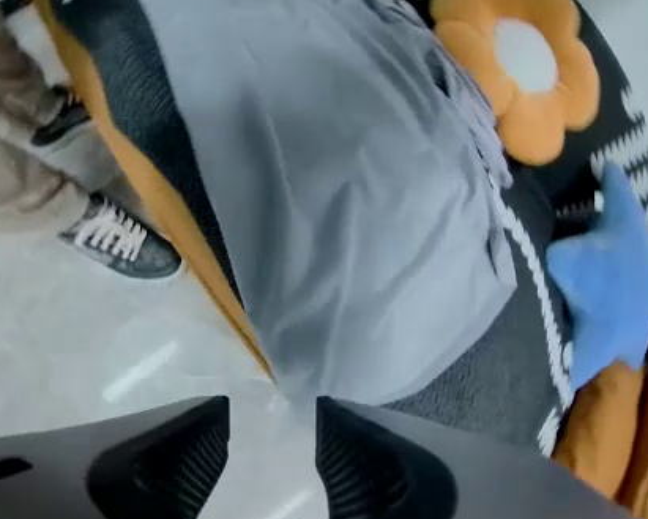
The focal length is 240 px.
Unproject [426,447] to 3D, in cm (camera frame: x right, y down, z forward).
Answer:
(3.3, 5.3, 5.8)

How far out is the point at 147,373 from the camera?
26.0cm

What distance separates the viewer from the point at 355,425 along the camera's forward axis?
0.245ft

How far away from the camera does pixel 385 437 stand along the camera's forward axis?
6.5cm

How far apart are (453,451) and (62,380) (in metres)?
0.488

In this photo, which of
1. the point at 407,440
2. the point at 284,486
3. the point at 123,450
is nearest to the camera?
the point at 123,450

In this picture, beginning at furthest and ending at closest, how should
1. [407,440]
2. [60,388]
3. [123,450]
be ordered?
1. [60,388]
2. [407,440]
3. [123,450]

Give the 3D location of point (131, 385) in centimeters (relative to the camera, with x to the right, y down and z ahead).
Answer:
(-27.5, 18.7, 25.0)

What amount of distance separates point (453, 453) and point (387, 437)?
0.067 ft

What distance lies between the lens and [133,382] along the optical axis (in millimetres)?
251

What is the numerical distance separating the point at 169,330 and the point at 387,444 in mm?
314

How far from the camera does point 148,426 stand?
0.052 metres

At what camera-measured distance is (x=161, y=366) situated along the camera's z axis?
266mm

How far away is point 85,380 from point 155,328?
0.162 m

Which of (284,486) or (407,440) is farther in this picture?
(284,486)

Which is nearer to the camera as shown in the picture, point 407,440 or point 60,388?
point 407,440

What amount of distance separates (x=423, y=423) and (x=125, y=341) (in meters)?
0.365

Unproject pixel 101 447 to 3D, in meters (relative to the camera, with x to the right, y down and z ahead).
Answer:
(-0.056, 0.050, 0.034)

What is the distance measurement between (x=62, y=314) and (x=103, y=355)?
92 millimetres

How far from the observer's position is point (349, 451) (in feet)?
0.247

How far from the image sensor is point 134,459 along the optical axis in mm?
35

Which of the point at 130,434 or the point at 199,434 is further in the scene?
the point at 199,434

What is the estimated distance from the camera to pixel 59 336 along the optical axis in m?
0.211
